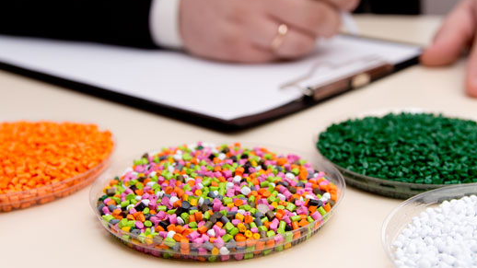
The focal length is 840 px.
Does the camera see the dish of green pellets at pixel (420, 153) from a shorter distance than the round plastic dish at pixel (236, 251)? no
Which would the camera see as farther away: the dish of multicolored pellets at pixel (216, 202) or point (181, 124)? point (181, 124)
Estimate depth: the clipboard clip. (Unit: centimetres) 44.4 centimetres
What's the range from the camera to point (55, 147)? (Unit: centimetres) 33.6 centimetres
